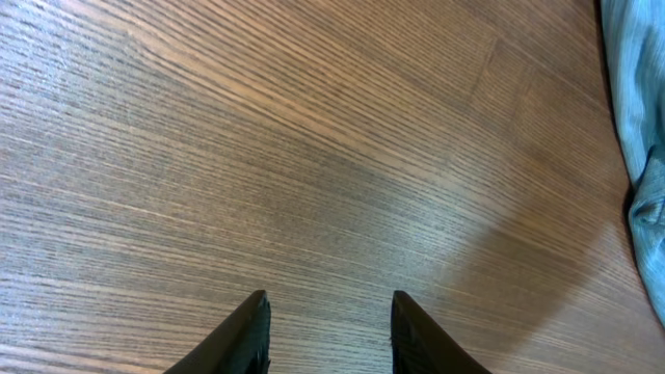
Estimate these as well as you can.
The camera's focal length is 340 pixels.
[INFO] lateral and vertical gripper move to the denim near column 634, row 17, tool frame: Right 19.0 centimeters; up 7.6 centimeters
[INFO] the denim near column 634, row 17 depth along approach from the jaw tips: 16.6 centimeters
